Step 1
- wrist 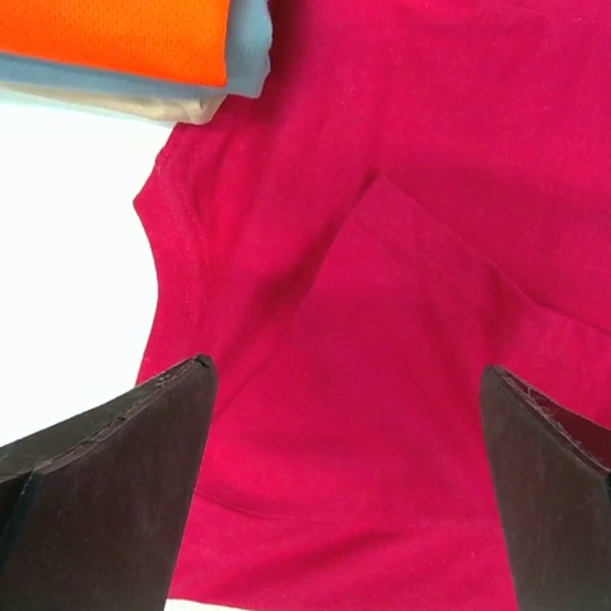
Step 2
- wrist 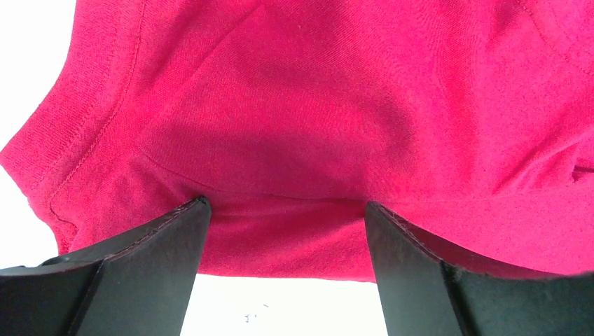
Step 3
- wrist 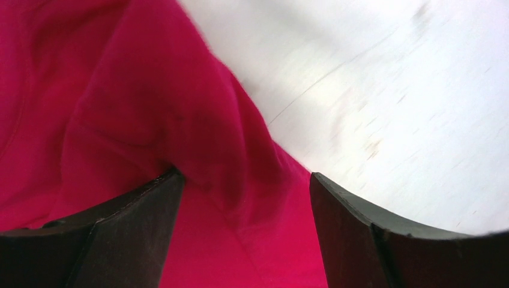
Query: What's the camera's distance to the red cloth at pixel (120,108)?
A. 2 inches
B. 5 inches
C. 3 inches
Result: B.
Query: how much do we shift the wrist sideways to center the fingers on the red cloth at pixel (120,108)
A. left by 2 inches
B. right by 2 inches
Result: A.
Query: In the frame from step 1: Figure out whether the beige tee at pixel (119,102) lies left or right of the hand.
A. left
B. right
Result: A.
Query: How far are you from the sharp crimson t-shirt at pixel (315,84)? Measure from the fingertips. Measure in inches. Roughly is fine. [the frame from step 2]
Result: 2 inches
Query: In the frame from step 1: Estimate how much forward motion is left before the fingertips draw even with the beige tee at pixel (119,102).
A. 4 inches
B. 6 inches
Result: A.
